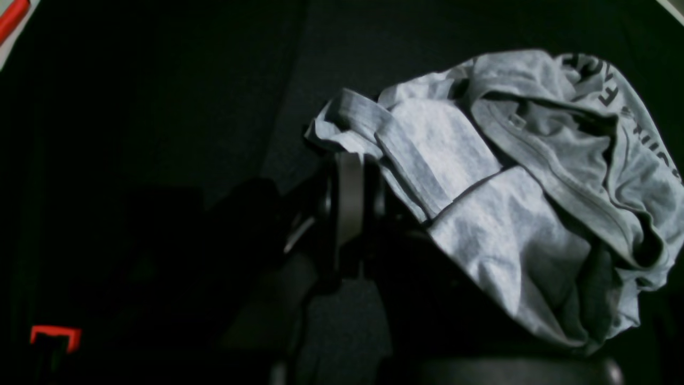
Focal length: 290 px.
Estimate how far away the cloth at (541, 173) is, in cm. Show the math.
Physical span ≈ 27.9 cm
Edges: (428, 74), (665, 282)
Span in pixels = √((665 - 428)² + (282 - 74)²) = 315 px
Distance = focal length · physical span / span in pixels = 290 · 27.9 / 315 = 25.7 cm
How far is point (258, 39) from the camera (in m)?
0.257
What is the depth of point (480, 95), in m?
0.262
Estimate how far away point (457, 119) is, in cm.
25.6
